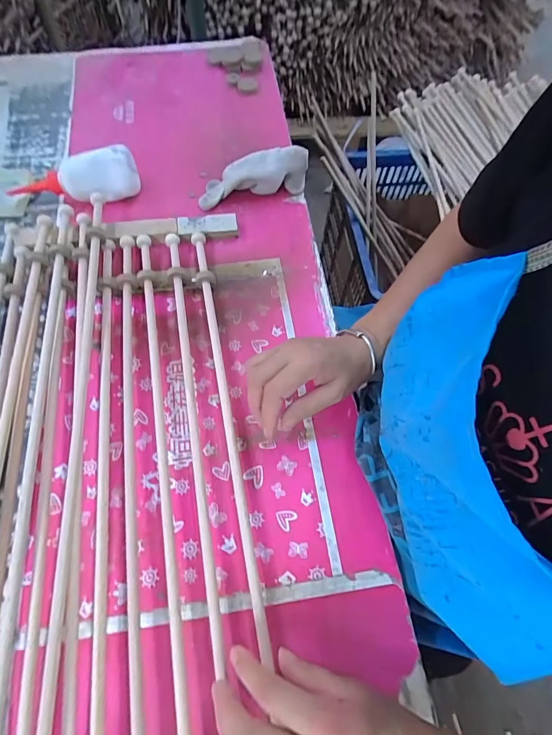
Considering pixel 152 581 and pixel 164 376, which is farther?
pixel 164 376

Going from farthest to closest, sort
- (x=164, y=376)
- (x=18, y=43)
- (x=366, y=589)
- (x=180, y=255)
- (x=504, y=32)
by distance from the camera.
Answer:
1. (x=504, y=32)
2. (x=18, y=43)
3. (x=180, y=255)
4. (x=164, y=376)
5. (x=366, y=589)

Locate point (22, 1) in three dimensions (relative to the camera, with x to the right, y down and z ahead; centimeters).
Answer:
(-67.3, -97.4, 102.6)

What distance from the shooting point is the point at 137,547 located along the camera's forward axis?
1.231ft

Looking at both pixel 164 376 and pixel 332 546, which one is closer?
pixel 332 546

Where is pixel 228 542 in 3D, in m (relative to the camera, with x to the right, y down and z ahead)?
(-0.047, 0.172, 0.378)

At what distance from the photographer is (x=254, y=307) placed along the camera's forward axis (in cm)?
49.2

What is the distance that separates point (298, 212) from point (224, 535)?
0.44 m

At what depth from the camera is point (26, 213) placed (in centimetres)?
55.3

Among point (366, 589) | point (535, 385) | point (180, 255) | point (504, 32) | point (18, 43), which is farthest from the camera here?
point (504, 32)

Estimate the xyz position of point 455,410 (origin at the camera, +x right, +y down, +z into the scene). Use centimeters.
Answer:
(9.5, 2.3, 20.5)

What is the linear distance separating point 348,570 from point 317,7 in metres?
1.54

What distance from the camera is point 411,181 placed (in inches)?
41.65

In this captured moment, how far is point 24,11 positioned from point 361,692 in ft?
5.32

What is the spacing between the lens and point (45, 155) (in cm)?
59.9

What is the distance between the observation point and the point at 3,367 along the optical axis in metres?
0.45

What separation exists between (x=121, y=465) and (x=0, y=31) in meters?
1.23

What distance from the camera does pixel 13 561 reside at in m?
0.37

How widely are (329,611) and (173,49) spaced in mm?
919

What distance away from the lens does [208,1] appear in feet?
3.67

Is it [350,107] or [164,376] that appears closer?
[164,376]

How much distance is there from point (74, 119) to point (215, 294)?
0.43 metres

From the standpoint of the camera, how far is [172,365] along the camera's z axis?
1.505ft
